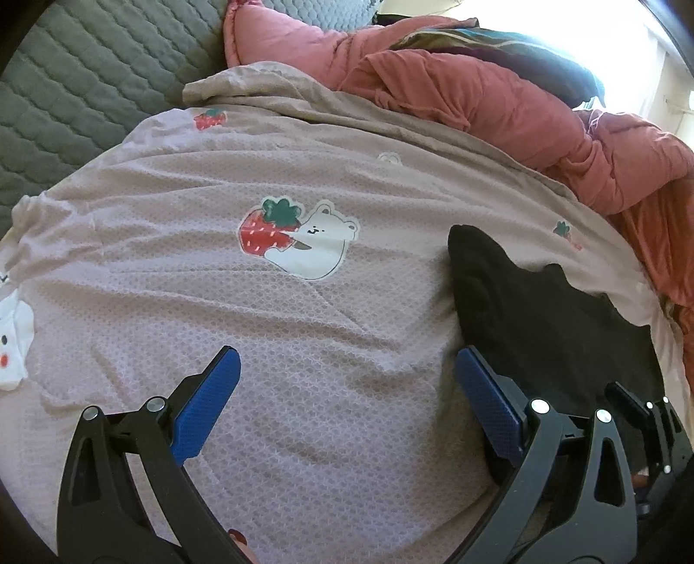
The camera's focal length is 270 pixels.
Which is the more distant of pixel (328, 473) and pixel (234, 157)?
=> pixel (234, 157)
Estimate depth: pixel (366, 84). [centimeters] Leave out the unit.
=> 36.3
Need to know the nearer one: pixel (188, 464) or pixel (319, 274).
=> pixel (188, 464)
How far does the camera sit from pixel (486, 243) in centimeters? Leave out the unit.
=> 20.1
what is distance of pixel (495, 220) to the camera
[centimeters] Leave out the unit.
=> 27.3
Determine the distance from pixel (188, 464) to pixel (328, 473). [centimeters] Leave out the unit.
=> 7.0
